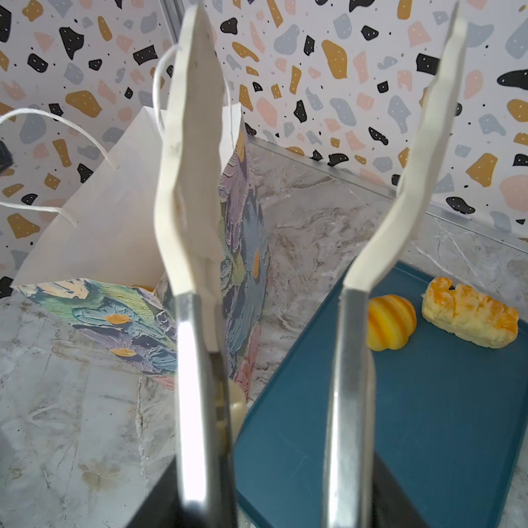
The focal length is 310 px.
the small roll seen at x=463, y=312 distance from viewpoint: 39 centimetres
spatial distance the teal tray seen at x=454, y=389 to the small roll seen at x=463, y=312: 9 centimetres
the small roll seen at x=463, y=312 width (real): 6 centimetres
